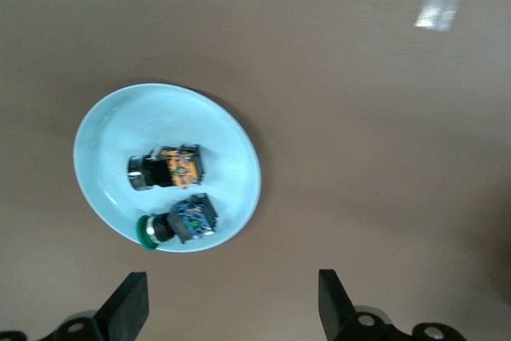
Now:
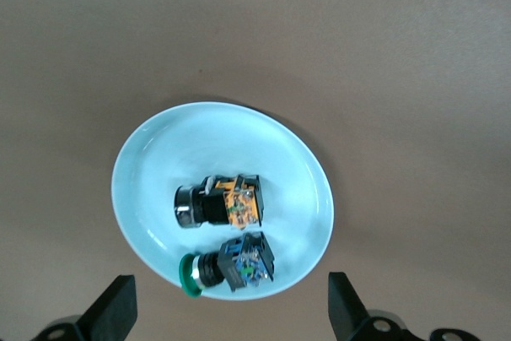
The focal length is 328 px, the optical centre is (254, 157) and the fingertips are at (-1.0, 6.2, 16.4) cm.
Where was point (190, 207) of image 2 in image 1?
[141, 172]
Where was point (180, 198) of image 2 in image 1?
[133, 165]
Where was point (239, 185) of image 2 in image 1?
[181, 152]
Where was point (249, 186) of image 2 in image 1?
[188, 152]
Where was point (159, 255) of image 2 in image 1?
[119, 217]
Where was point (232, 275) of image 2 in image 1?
[180, 229]
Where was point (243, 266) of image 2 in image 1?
[188, 220]
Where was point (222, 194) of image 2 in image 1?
[165, 159]
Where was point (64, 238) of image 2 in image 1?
[35, 209]
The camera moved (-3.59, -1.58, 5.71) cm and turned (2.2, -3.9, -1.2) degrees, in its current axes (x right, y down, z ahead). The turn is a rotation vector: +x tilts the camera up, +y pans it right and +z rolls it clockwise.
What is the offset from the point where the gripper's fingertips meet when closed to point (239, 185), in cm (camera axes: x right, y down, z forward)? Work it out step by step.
In image 1: (181, 152)
Lens distortion: small
With the camera's turn undone = (181, 152) rotated by (-2.2, 3.9, 1.2) degrees = (204, 163)
Shift in x = 204 − 239 = -35 px
Pixels from centre = 204 − 254 = -50 px
Depth = (focal length × move right − pixels from centre × move ahead) / shift = (328 × (-3.59) − (-50) × 5.71) / (-35) = (-1177.52 − (-285.5)) / (-35) = -892.02 / (-35) = 25.5 cm
Right of the camera = (x − centre x) × depth / focal length = (239 − 254) × 25.5 / 328 = -1.2 cm
Down from the camera = (y − centre y) × depth / focal length = (185 − 157) × 25.5 / 328 = 2.2 cm
Offset = (right, down, depth) − fingertips = (-1.2, 2.2, 25.5) − (-1.0, 6.2, 16.4) = (-0.2, -4.0, 9.1) cm
Would the fingertips close on that exact spot? no
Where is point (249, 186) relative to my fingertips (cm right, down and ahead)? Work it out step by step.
In image 1: (188, 152)
Lens distortion: small
With the camera's turn undone = (188, 152) rotated by (-2.2, 3.9, 1.2) degrees = (211, 163)
Shift in x = 211 − 249 = -38 px
Pixels from centre = 211 − 254 = -43 px
Depth = (focal length × move right − pixels from centre × move ahead) / shift = (328 × (-3.59) − (-43) × 5.71) / (-38) = (-1177.52 − (-245.53)) / (-38) = -931.99 / (-38) = 24.5 cm
Right of the camera = (x − centre x) × depth / focal length = (249 − 254) × 24.5 / 328 = -0.4 cm
Down from the camera = (y − centre y) × depth / focal length = (186 − 157) × 24.5 / 328 = 2.2 cm
Offset = (right, down, depth) − fingertips = (-0.4, 2.2, 24.5) − (-1.0, 6.2, 16.4) = (0.6, -4.0, 8.1) cm
Would the fingertips close on that exact spot? no
